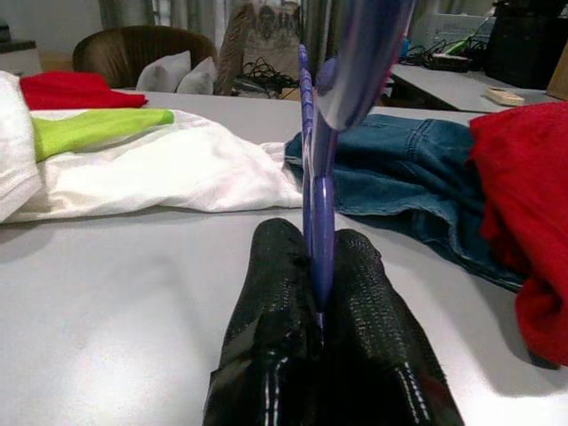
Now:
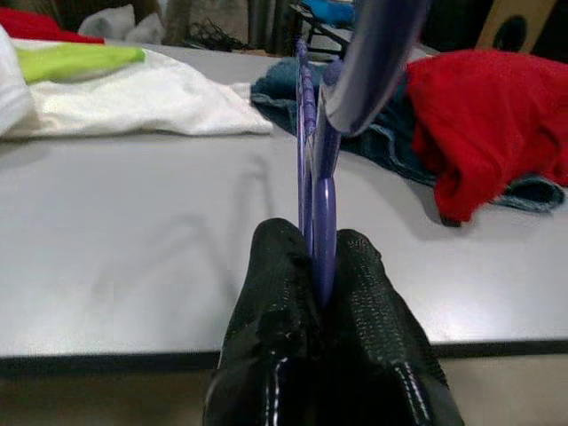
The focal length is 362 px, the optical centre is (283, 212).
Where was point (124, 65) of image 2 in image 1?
[151, 128]
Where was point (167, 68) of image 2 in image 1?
[196, 129]
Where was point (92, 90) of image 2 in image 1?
[114, 159]
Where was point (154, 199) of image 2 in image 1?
[148, 312]
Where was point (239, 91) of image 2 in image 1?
[272, 153]
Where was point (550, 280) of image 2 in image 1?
out of view
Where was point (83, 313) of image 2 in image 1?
out of view
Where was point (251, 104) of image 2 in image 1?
[285, 168]
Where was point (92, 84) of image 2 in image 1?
[116, 152]
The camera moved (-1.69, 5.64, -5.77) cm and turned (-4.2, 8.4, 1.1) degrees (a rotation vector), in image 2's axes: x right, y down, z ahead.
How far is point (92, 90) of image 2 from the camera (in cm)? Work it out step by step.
Same point in image 1: (114, 159)
Lens distortion: small
With the camera's turn undone = (114, 159) rotated by (4.2, -8.4, -1.1) degrees = (40, 130)
Parallax in x = 40 - 92 = -52 px
Pixels from centre = 40 - 283 = -243 px
Depth = (focal length * move right - pixels from centre * move ahead) / parallax = (362 * (-1.69) - (-243) * (-5.77)) / (-52) = (-611.78 - 1402.11) / (-52) = -2013.89 / (-52) = 38.7 cm
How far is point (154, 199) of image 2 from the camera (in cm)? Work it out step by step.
Same point in image 1: (148, 312)
Lens distortion: small
With the camera's turn undone = (148, 312) rotated by (4.2, -8.4, -1.1) degrees = (89, 293)
Parallax in y = 293 - 199 = 94 px
Pixels from centre = 293 - 212 = 81 px
Depth = (focal length * move down - pixels from centre * move ahead) / parallax = (362 * 5.64 - 81 * (-5.77)) / 94 = (2041.68 - (-467.37)) / 94 = 2509.05 / 94 = 26.7 cm
